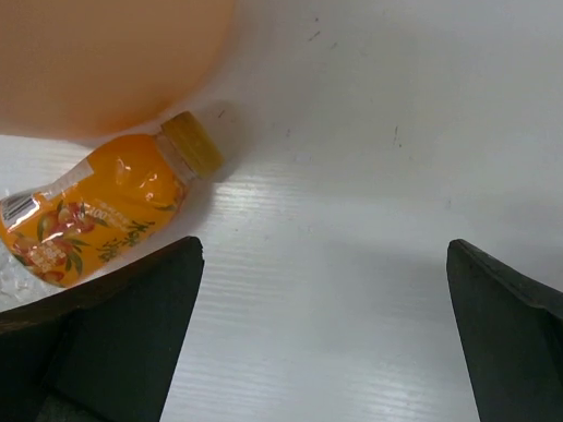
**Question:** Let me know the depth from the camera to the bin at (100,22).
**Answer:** 16.4 centimeters

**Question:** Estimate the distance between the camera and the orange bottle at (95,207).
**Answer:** 22.3 centimeters

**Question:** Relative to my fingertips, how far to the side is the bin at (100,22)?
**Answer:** Left by 8.7 centimeters

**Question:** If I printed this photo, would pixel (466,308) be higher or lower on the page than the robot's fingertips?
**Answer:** Lower

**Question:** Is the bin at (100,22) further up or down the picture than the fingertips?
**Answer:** Up

